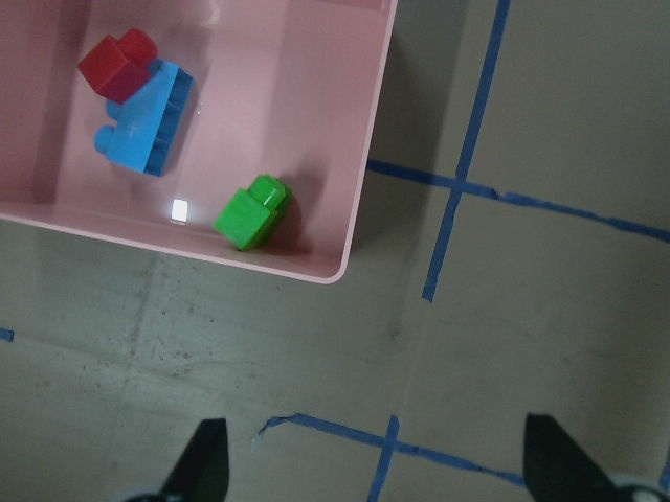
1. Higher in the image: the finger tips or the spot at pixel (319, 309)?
the spot at pixel (319, 309)
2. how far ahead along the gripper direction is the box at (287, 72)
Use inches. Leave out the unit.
11.2
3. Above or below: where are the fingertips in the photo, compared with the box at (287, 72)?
below
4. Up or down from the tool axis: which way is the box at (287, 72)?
up
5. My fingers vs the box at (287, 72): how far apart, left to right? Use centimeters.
left by 5.8
